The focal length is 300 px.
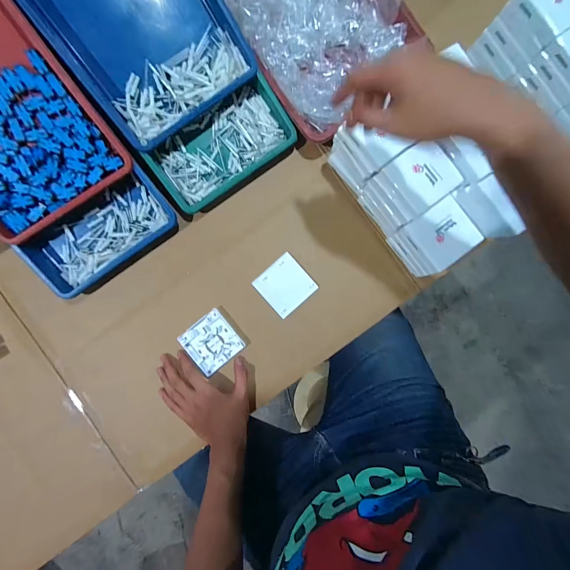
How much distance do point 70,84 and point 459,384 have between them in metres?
1.611

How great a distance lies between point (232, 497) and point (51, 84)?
664 millimetres

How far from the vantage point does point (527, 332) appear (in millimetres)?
1254

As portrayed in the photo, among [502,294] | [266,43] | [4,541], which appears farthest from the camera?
[502,294]

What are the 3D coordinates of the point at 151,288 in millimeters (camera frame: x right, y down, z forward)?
(-253, 6, 567)

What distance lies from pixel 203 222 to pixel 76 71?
27.3cm

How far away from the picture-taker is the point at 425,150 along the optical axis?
0.420 meters

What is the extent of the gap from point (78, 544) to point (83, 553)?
65 millimetres

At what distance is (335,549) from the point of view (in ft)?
0.904

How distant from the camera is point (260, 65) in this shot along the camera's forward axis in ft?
1.614

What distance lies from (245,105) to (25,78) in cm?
31.5

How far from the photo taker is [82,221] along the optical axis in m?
0.514

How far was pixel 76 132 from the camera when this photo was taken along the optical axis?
18.09 inches

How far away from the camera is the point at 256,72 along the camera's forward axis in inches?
19.03

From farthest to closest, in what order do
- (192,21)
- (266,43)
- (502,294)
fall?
(502,294) > (266,43) > (192,21)

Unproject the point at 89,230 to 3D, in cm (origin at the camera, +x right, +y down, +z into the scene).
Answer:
(-33.7, -9.4, 51.6)

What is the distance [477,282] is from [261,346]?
43.91 inches

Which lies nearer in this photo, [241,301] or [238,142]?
[238,142]

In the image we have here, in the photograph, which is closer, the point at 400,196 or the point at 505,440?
the point at 400,196

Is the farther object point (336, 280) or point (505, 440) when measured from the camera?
point (505, 440)

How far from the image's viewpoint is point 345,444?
1.604 feet

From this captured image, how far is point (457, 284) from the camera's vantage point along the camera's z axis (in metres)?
1.312

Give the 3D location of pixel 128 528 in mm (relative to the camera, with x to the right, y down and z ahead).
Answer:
(-637, 993, 1224)
